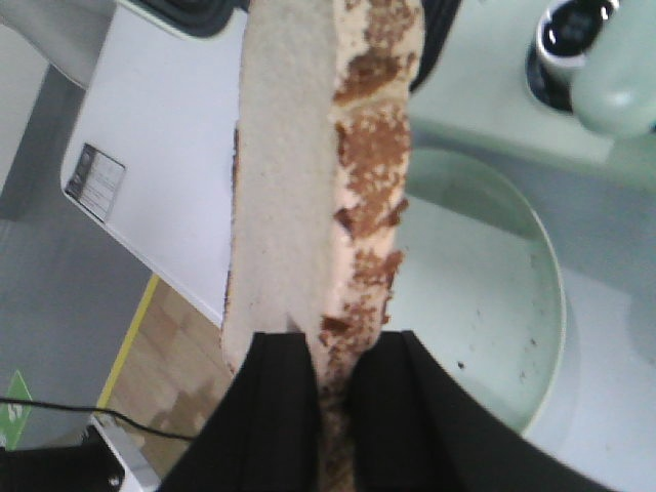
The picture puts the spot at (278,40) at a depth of 4.6 inches.
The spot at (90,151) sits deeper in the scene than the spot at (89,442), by 5.5 inches.
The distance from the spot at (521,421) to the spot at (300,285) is 7.3 inches.
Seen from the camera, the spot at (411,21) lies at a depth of 3.3 inches.
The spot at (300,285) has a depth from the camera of 4.1 inches.
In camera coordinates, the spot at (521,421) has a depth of 9.5 inches.
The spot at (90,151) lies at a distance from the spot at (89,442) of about 13.3 inches.
